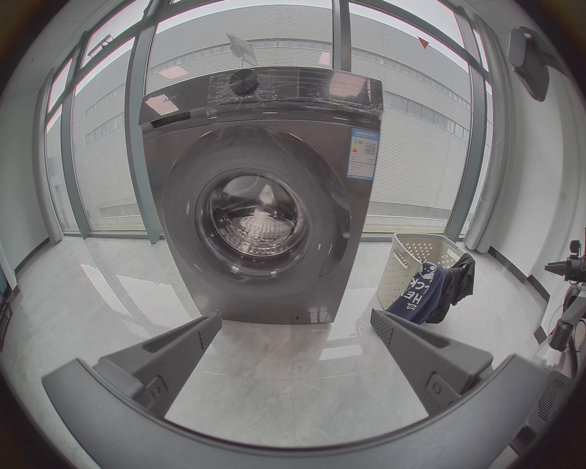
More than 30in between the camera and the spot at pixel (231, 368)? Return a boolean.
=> False
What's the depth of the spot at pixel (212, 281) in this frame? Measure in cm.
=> Roughly 48.4cm.
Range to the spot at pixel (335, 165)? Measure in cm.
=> Roughly 32.6cm.
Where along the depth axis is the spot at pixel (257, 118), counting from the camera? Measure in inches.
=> Roughly 10.7in.
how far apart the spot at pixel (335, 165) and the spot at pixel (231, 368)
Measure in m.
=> Roughly 0.720m.
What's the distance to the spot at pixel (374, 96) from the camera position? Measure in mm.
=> Roughly 245mm.
